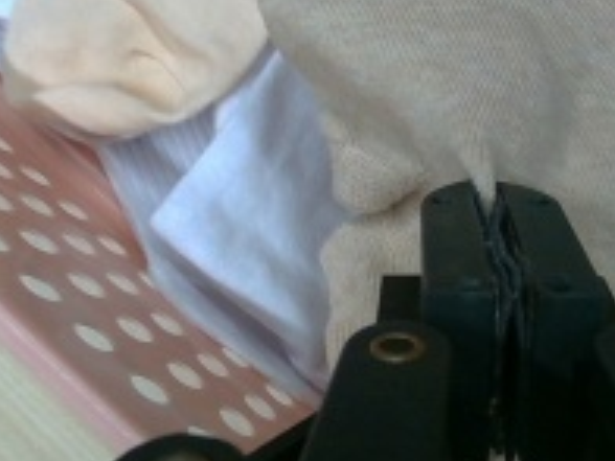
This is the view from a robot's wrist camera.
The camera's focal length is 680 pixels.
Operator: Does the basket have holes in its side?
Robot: Yes, its side is dotted with rows of oval holes.
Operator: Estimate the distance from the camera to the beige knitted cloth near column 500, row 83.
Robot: 118 mm
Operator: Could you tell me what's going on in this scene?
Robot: A black gripper is pinching a piece of beige fabric. Other pale pieces of fabric lie beside it in a pink perforated basket, and a light surface shows at the lower left.
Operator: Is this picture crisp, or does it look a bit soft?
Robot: It looks rather soft and slightly blurry, with little fine detail.
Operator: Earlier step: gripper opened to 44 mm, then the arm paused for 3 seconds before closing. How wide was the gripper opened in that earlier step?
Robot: 44 mm
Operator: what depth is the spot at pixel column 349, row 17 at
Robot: 121 mm
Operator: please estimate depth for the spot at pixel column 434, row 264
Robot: 84 mm
